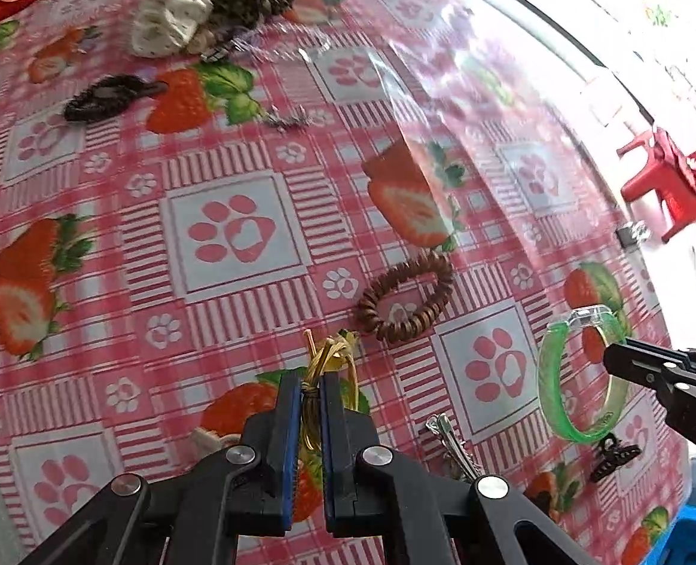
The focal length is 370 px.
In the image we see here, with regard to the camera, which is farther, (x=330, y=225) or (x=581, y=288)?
(x=581, y=288)

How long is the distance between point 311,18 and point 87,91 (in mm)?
219

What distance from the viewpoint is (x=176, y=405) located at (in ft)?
0.531

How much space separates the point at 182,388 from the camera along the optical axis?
16.5 centimetres

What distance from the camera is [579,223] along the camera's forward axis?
0.910 feet

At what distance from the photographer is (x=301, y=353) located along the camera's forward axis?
18.6cm

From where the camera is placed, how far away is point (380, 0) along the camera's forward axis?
337mm

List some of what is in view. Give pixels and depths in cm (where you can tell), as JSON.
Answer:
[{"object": "silver hair clip", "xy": [451, 444], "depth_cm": 18.0}, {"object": "brown beaded bracelet", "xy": [404, 297]}, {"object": "yellow cord bracelet", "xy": [328, 357]}, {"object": "strawberry-print desk", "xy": [235, 226], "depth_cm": 20.1}, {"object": "black scrunchie", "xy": [110, 97], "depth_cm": 20.3}]

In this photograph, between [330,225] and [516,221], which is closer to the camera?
[330,225]

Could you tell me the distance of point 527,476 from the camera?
19.0 cm

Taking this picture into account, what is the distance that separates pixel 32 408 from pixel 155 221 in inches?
5.18

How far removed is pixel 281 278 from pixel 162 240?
7.2cm

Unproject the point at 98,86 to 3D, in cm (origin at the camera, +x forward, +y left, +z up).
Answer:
(20.3, 18.4, 15.1)

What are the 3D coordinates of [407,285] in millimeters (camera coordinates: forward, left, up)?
(214, -35, -2)

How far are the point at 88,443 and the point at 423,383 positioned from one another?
184mm

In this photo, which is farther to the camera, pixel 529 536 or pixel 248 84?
pixel 248 84

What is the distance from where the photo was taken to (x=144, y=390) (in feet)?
0.524

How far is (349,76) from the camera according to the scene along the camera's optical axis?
0.268 metres
